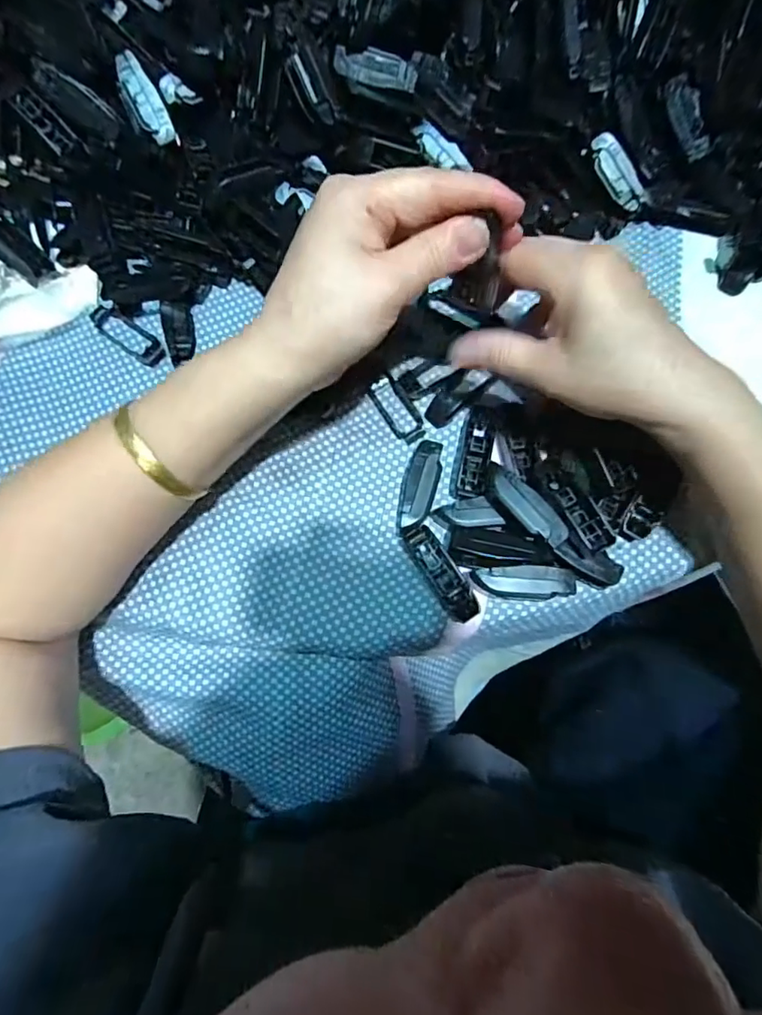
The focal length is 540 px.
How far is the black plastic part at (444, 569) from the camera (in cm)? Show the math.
Edge pixels: (410, 527), (470, 620)
True span ≈ 6.0 cm
Span in pixels = sqrt((470 - 410)^2 + (620 - 527)^2) = 111 px
Distance = focal length * true span / span in pixels = 540 * 6.0 / 111 = 29.2 cm
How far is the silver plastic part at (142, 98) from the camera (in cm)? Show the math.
Edge pixels: (119, 53), (164, 145)
True span ≈ 6.0 cm
Span in pixels = sqrt((164 - 119)^2 + (145 - 53)^2) = 102 px
Distance = focal length * true span / span in pixels = 540 * 6.0 / 102 = 31.8 cm
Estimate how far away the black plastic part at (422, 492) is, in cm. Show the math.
Edge pixels: (429, 441), (406, 533)
True span ≈ 5.4 cm
Span in pixels = sqrt((429 - 406)^2 + (533 - 441)^2) = 95 px
Distance = focal length * true span / span in pixels = 540 * 5.4 / 95 = 30.7 cm
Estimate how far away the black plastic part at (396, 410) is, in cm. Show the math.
Edge pixels: (378, 382), (418, 439)
True span ≈ 4.3 cm
Span in pixels = sqrt((418 - 378)^2 + (439 - 382)^2) = 70 px
Distance = focal length * true span / span in pixels = 540 * 4.3 / 70 = 33.2 cm
